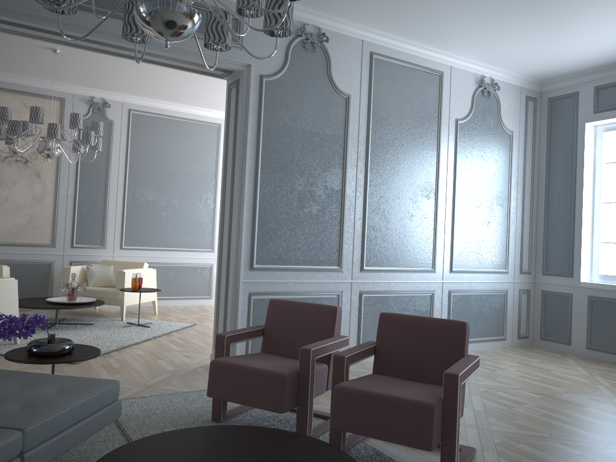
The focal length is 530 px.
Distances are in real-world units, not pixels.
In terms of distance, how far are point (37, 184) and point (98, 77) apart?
1489 millimetres

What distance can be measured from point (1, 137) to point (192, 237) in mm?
2906

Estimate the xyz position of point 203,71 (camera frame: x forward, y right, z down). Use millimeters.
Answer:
(3939, -775, -1106)

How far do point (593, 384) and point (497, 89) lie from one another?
282 cm

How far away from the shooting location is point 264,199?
394 centimetres

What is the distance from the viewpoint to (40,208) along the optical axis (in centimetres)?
643

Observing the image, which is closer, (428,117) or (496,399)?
(496,399)

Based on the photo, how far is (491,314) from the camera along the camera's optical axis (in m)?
5.22

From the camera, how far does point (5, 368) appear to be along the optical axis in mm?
3664

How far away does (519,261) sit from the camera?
214 inches

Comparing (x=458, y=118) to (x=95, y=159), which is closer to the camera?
(x=458, y=118)

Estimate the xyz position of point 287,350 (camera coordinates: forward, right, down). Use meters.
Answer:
(2.98, -0.11, 0.72)

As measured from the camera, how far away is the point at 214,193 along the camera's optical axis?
7593mm

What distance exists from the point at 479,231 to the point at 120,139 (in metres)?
4.62

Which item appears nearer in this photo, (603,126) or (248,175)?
(248,175)

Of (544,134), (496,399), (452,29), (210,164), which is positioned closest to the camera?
(496,399)

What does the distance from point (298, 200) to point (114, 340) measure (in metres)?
2.13

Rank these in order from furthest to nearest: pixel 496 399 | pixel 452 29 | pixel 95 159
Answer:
pixel 95 159 → pixel 452 29 → pixel 496 399

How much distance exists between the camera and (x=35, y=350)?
7.92 ft

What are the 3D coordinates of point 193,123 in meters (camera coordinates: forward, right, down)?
(7.44, -1.60, -1.38)

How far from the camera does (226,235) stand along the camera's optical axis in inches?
156

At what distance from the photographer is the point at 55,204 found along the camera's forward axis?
257 inches

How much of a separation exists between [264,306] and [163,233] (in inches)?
145
